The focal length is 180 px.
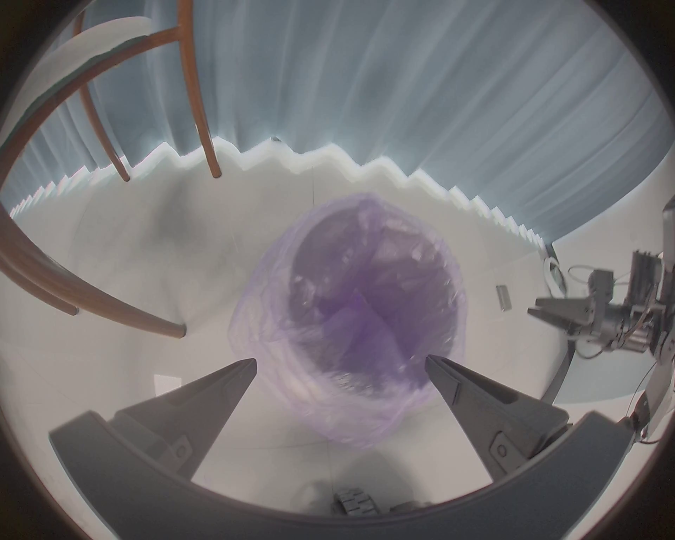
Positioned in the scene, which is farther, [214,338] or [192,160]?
[192,160]

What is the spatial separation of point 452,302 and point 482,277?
0.597 metres

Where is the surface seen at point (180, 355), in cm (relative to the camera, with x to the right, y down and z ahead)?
(-32.1, 17.3, 27.6)

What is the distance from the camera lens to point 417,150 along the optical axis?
0.533 meters

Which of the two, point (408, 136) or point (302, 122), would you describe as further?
point (408, 136)

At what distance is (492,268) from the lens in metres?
0.662

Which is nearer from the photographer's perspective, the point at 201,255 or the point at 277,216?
the point at 201,255

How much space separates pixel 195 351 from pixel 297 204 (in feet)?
1.430

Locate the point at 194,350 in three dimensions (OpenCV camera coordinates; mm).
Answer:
(-289, 161, 291)

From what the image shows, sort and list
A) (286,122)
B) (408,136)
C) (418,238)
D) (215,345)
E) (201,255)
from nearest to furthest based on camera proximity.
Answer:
(418,238) < (215,345) < (201,255) < (286,122) < (408,136)

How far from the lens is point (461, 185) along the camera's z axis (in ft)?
2.239

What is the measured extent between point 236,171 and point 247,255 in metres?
0.295

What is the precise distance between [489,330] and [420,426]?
436 millimetres

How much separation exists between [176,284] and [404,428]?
0.636m

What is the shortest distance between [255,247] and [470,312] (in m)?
0.696

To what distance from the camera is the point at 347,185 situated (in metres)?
0.562

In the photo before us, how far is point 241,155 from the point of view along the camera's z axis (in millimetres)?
492

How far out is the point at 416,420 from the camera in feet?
1.170

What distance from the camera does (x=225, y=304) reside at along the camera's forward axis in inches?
13.50

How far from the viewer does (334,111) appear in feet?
1.389

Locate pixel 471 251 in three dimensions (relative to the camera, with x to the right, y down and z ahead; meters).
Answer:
(0.557, -0.078, 0.645)

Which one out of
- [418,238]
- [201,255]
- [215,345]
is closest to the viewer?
[418,238]

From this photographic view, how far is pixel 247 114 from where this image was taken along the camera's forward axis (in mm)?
362
